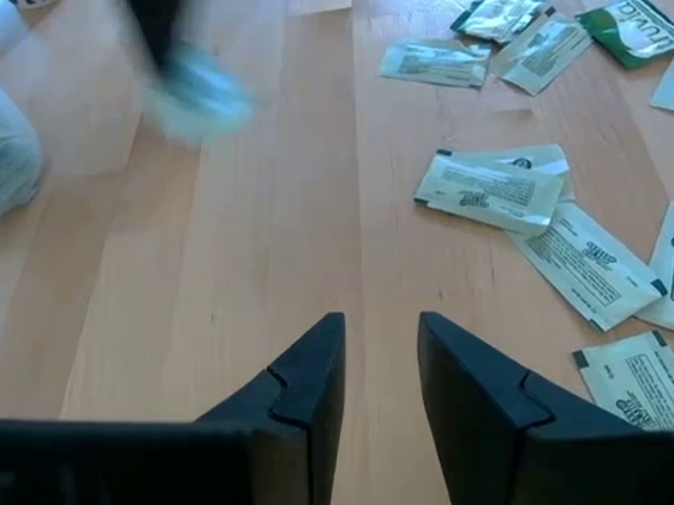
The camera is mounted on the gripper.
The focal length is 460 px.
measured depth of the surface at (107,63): 33 cm
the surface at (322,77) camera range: 28 cm
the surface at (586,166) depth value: 22 cm
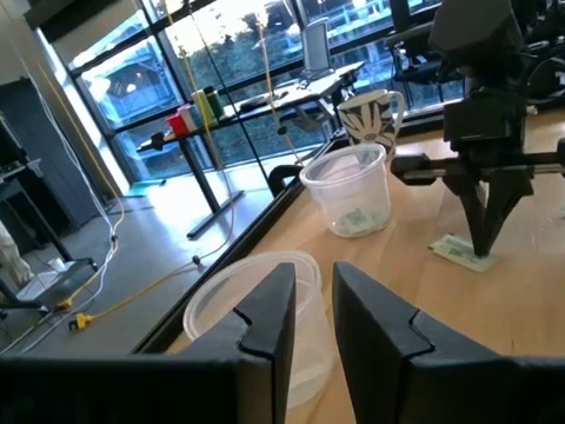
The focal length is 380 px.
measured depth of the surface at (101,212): 439 cm
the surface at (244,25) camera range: 345 cm
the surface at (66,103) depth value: 439 cm
